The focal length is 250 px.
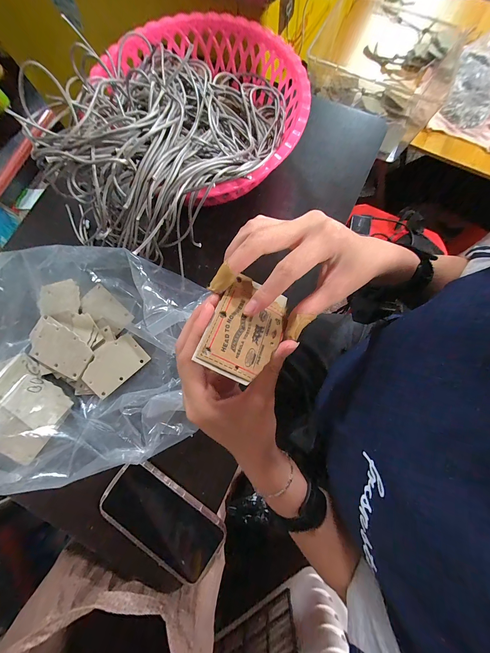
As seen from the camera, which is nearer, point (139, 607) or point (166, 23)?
point (139, 607)

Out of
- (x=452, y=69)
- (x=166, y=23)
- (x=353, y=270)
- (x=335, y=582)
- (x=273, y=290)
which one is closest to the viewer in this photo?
(x=273, y=290)

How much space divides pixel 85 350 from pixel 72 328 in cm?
4.3

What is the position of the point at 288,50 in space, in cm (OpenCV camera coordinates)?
(6.0, -38.1, 34.3)

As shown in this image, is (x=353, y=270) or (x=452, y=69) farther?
(x=452, y=69)

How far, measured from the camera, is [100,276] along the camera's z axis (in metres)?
0.32

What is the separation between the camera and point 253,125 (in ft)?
1.22

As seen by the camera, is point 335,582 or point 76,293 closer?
point 335,582

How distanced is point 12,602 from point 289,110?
110.9 centimetres

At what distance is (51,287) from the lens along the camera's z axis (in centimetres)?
38.8

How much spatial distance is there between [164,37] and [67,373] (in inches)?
20.52

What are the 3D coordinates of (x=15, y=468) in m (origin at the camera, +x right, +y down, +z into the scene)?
(-0.298, 0.185, 0.323)

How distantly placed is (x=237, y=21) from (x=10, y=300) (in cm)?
54.5

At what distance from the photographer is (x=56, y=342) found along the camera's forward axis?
1.140ft

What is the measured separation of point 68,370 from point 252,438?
290mm

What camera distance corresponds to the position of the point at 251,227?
0.624 feet

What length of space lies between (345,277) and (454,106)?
910mm

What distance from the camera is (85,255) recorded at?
0.32m

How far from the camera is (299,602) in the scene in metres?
0.57

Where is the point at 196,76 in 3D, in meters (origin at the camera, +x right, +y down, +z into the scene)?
(-0.068, -0.347, 0.345)

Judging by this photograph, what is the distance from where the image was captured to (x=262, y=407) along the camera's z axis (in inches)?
7.62

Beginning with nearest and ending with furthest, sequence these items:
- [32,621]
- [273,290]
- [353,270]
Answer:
[273,290] → [353,270] → [32,621]

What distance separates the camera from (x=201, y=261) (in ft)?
1.33
